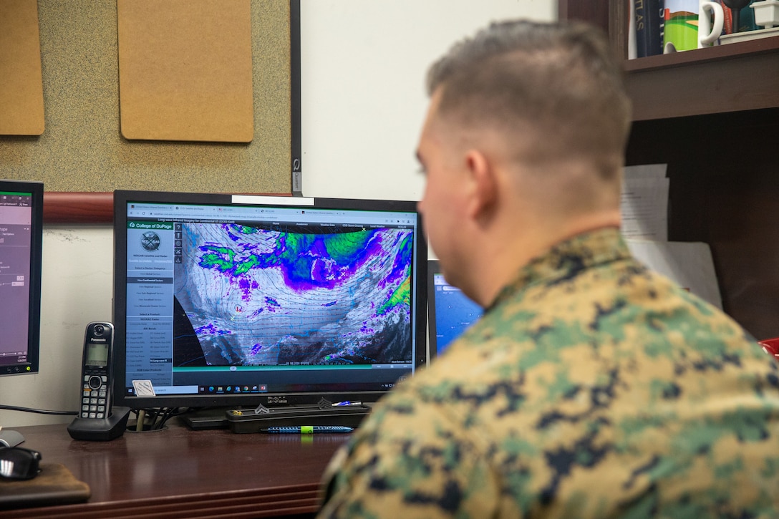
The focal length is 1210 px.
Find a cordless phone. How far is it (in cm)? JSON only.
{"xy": [97, 388], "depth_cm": 187.2}
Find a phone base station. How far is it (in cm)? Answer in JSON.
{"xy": [100, 427], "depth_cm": 185.4}
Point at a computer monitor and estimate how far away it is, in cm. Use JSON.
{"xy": [265, 298], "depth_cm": 194.5}
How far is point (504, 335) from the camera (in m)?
1.167
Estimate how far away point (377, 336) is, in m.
1.999
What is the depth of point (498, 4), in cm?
229.8
